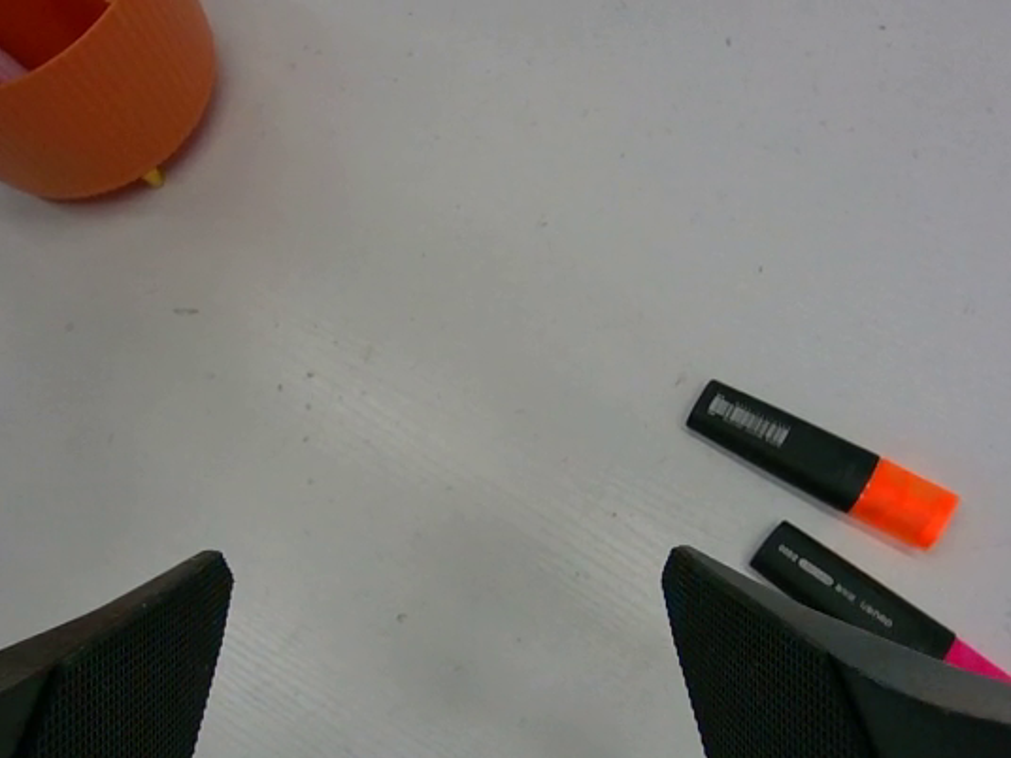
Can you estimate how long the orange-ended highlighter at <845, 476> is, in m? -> About 0.104m
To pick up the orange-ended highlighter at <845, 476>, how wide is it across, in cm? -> About 2.5cm
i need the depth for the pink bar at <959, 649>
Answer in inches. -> About 10.7in
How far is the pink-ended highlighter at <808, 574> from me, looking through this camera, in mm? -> About 287mm
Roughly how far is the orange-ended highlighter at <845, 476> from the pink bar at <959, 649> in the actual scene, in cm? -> About 7.4cm
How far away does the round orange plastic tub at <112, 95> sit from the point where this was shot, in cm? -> About 33.1cm
